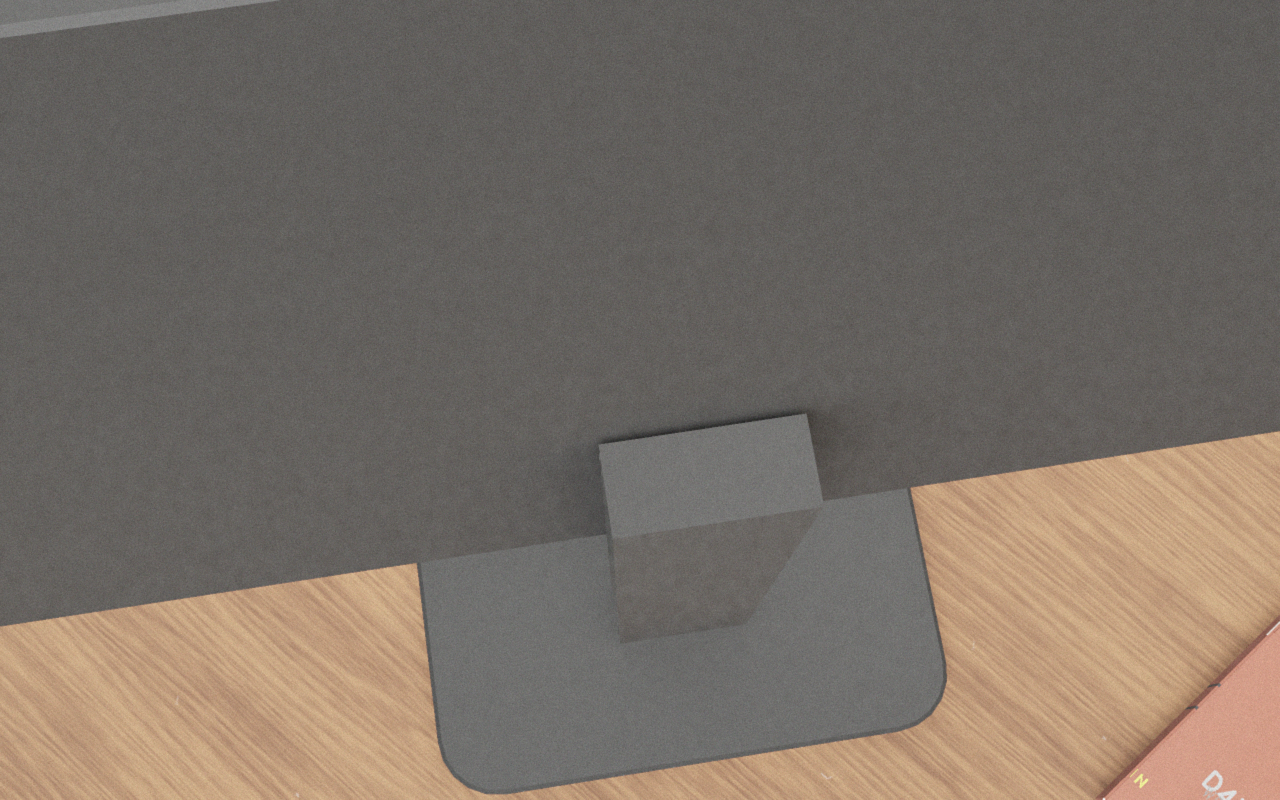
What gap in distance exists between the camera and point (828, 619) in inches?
25.49

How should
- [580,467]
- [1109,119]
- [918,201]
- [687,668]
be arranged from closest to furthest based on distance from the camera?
[1109,119] < [918,201] < [580,467] < [687,668]

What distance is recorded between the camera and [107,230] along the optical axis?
21.8 centimetres

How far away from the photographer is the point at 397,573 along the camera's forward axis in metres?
0.661

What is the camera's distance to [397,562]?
20.47 inches

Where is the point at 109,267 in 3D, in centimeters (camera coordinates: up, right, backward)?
(2.0, -8.2, -23.1)

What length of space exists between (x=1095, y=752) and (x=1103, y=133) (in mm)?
463

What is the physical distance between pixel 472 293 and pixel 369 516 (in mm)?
186

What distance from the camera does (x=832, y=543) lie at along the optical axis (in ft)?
2.152

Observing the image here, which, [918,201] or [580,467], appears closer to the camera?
[918,201]

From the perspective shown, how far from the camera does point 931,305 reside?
0.320m

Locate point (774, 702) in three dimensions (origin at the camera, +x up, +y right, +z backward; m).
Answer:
(-0.129, 0.057, -0.638)

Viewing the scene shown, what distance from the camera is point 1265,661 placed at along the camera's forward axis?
64.1 cm

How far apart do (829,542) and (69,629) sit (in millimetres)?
334

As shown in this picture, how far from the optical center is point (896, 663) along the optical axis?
0.643 metres

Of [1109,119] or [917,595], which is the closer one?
[1109,119]

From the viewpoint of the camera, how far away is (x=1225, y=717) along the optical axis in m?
0.634

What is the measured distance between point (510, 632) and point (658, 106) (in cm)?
46.4

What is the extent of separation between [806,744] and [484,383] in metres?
0.360

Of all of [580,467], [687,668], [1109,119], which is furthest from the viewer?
[687,668]

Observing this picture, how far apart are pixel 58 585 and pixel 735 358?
0.819 ft

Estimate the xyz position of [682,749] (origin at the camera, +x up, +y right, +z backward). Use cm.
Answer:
(-14.8, 1.8, -63.3)
